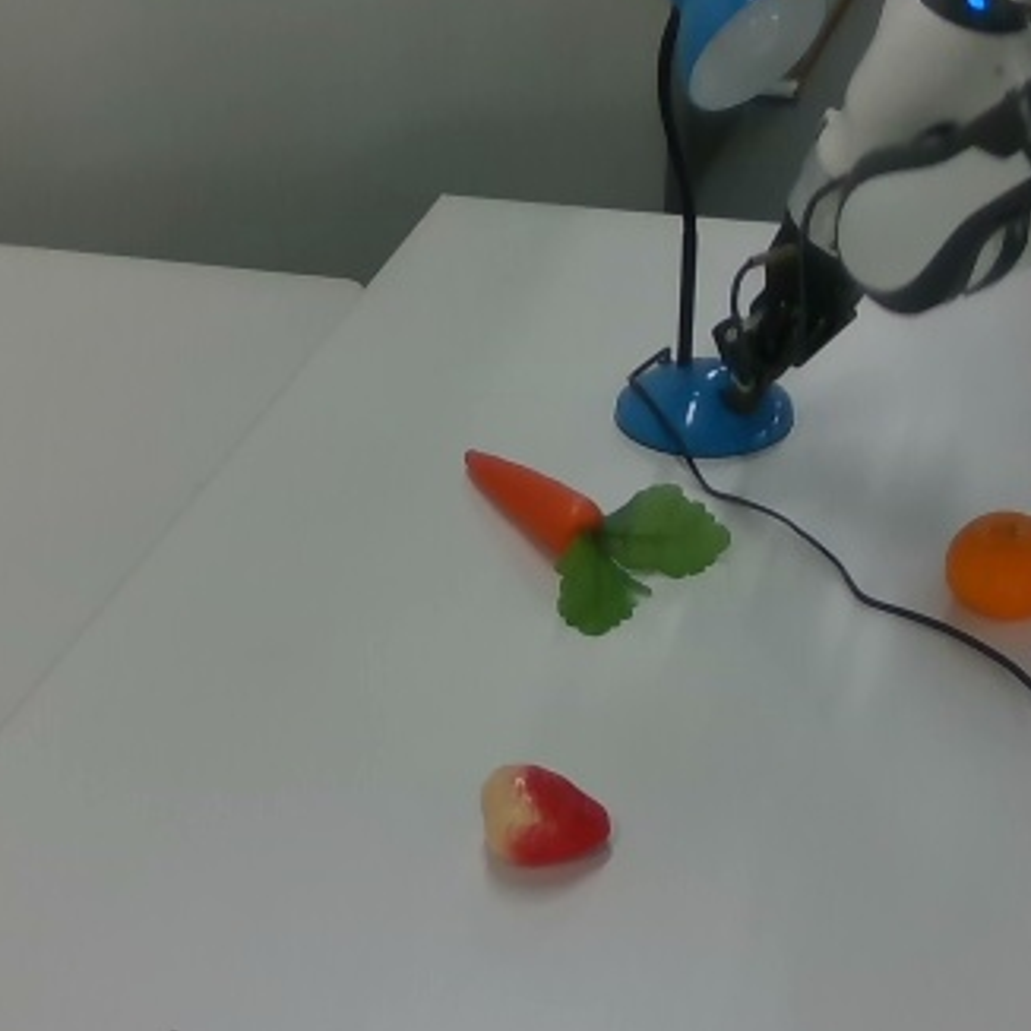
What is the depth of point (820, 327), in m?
1.364
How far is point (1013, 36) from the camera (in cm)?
114.5
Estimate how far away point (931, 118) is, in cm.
117.8
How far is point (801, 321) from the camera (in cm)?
135.8
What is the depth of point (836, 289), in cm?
129.9
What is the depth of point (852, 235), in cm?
113.3
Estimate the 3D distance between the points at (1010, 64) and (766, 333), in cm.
25.8
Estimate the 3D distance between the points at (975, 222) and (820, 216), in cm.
18.8
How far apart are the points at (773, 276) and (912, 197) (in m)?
0.224
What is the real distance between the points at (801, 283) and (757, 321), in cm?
4.7
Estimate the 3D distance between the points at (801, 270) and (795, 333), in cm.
6.1
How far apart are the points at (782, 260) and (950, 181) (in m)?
0.231
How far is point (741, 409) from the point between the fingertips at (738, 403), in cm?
1.3
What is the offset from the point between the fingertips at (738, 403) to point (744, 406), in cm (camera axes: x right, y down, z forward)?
0.2, 0.5, -1.6
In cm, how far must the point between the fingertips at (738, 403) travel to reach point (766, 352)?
7.0
